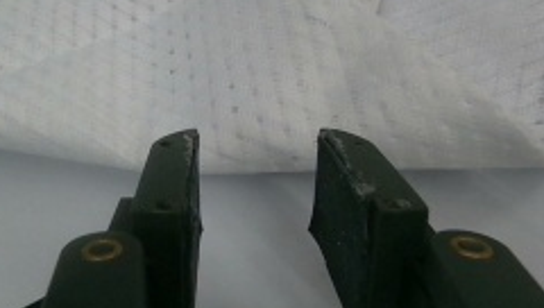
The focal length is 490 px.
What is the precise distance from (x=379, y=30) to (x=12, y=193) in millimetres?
118

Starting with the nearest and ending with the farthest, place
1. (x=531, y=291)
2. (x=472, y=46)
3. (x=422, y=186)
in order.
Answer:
(x=531, y=291)
(x=422, y=186)
(x=472, y=46)

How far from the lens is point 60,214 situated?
13.9cm

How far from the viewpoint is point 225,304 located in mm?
125

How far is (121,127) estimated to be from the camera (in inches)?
5.48

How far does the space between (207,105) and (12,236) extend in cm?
6.9

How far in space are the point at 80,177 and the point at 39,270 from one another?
2.9cm

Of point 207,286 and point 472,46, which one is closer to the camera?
point 207,286

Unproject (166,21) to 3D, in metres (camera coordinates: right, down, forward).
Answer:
(-0.036, -0.044, 0.163)

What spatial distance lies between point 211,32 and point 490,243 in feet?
0.36

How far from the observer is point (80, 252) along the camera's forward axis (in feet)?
0.22

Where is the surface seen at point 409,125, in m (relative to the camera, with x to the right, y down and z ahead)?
(0.033, -0.007, 0.125)

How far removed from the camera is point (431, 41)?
0.15 metres

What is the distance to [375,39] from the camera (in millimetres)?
140

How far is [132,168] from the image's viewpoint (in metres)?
0.13

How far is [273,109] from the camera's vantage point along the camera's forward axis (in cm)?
13.4

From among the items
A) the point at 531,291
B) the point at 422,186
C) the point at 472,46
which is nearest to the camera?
the point at 531,291

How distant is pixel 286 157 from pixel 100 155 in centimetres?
5.4

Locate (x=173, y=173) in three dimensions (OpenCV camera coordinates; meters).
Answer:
(-0.017, 0.003, 0.082)

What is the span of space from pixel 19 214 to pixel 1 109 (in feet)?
0.11

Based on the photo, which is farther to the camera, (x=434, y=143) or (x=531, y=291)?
(x=434, y=143)

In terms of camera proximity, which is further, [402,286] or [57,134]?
[57,134]

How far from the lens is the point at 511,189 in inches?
5.24
